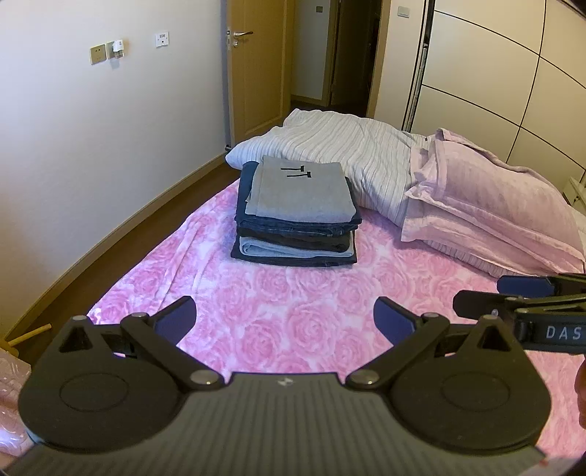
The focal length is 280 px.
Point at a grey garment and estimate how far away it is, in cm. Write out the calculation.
Position in the image: (292, 190)
Edges: (252, 186), (350, 195)
Size in pixels = sqrt((350 - 252)^2 + (195 - 186)^2) = 98 px
Real size ≈ 23.3 cm
Distance = focal length * real size / size in pixels = 280 * 23.3 / 98 = 66.6 cm
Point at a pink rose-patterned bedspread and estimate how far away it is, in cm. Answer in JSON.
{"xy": [263, 318], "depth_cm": 57.3}
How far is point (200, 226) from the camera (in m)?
0.746
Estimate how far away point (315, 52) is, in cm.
249.8
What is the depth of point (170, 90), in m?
1.292
